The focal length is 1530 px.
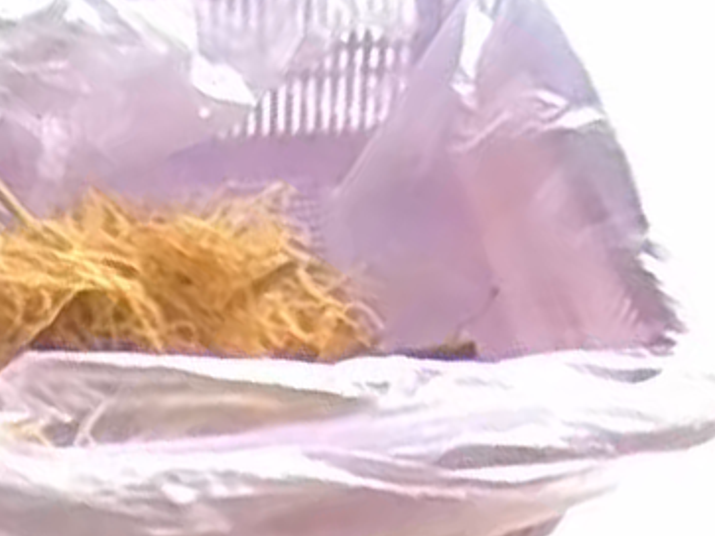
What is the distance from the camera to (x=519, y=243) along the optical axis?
0.504 meters

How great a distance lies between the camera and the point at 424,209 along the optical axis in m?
0.534

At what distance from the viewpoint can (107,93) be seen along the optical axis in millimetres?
538

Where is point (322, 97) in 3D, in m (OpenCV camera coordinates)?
(-0.015, -0.065, 0.600)

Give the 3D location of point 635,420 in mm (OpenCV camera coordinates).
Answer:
(69, 39, 400)

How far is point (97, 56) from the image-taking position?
536 millimetres

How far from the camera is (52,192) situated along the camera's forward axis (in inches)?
22.60

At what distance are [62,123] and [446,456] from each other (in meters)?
0.256

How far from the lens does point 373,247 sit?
54.6cm

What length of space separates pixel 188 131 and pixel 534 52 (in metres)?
0.122

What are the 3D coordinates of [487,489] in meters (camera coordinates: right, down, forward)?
(0.032, 0.056, 0.389)

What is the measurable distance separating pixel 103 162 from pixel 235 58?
0.064 metres

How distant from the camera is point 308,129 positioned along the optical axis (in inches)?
23.68

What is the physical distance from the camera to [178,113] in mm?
549

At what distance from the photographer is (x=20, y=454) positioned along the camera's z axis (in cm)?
36.2

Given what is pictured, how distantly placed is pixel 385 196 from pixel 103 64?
4.26 inches
